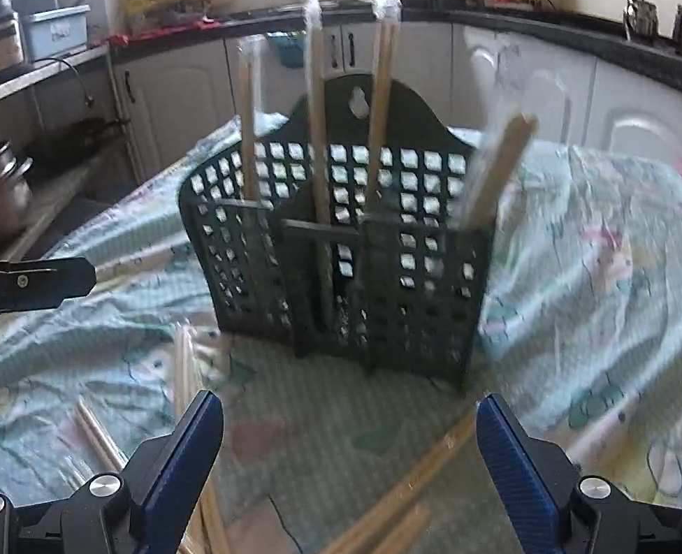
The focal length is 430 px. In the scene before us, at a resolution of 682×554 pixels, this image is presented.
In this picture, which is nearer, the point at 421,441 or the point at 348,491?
the point at 348,491

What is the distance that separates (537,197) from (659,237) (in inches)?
5.61

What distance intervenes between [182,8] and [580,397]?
1.968 m

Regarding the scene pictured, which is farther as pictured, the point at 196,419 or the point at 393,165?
the point at 393,165

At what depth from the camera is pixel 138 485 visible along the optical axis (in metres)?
0.073

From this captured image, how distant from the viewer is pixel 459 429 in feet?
0.704

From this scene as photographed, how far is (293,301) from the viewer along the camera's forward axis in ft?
0.833

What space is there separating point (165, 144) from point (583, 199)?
1477mm

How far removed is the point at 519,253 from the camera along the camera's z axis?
345 millimetres

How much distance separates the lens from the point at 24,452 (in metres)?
0.212

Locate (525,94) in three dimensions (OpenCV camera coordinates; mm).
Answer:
(496, -500, 1016)

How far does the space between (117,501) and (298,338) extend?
205 mm

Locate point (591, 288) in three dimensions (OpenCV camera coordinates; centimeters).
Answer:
(19.9, 0.7, 30.0)

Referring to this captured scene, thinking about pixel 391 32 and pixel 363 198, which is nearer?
pixel 391 32

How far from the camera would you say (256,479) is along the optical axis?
0.667 feet

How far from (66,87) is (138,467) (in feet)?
5.704

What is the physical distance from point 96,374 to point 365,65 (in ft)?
4.722

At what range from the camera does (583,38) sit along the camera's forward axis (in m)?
0.684

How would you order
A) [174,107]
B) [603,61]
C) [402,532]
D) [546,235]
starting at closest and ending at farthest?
1. [402,532]
2. [546,235]
3. [603,61]
4. [174,107]

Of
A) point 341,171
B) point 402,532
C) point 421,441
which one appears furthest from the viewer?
point 341,171

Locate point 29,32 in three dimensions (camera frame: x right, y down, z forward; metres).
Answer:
(-0.859, -0.682, 0.802)

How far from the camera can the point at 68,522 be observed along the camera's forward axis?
5.8cm

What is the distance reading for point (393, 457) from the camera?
0.208m
